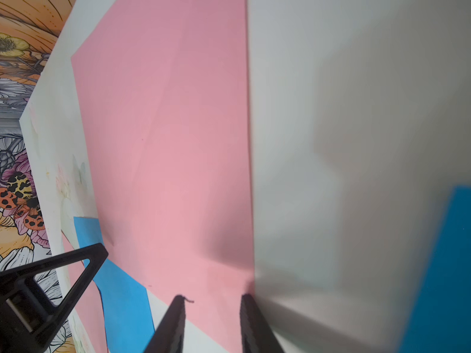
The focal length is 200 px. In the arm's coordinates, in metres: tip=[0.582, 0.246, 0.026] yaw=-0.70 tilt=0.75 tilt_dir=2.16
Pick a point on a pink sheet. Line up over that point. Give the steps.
Pink sheet: pixel (161, 61)
Spot straight below the gripper: (231, 285)
Offset right in the picture ≈ -0.043 m
Offset up in the picture ≈ 0.104 m
Picture right, in the arm's axes = (cos(yaw), sin(yaw)) = (cos(-0.70), sin(-0.70)) = (0.765, -0.644)
Picture up, in the arm's axes = (-sin(yaw), cos(yaw)) = (0.644, 0.765)
Move = offset right * picture right + offset up * picture up = -0.043 * (0.765, -0.644) + 0.104 * (0.644, 0.765) = (0.034, 0.107) m
Goal = tip + move = (0.582, 0.246) + (0.034, 0.107) = (0.616, 0.353) m
Length of the move = sqrt(0.034^2 + 0.107^2) = 0.112 m
Lined up before the move (within 0.02 m)? 0.112 >= 0.02, so no
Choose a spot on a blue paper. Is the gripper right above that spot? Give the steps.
Blue paper: pixel (129, 325)
Spot straight below the gripper: (231, 285)
Offset right in the picture ≈ -0.137 m
Offset up in the picture ≈ -0.126 m
Picture right, in the arm's axes = (cos(yaw), sin(yaw)) = (cos(-0.70), sin(-0.70)) = (0.765, -0.644)
Picture up, in the arm's axes = (-sin(yaw), cos(yaw)) = (0.644, 0.765)
Move = offset right * picture right + offset up * picture up = -0.137 * (0.765, -0.644) + (-0.126) * (0.644, 0.765) = (-0.186, -0.008) m
Goal = tip + move = (0.582, 0.246) + (-0.186, -0.008) = (0.396, 0.238) m
Length of the move = sqrt((-0.186)^2 + (-0.008)^2) = 0.186 m
Lined up (within 0.02 m)? 0.186 >= 0.02, so no
